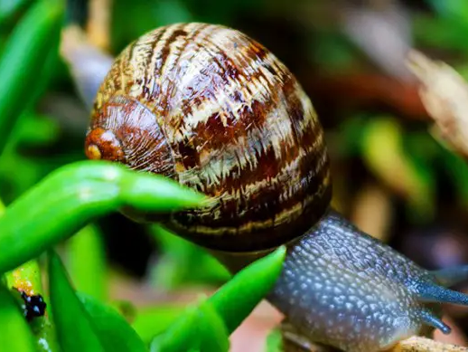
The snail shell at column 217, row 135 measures 2.7 cm across.
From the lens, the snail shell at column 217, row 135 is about 13.9 cm away.
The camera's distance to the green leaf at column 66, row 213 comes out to 10.0 cm.
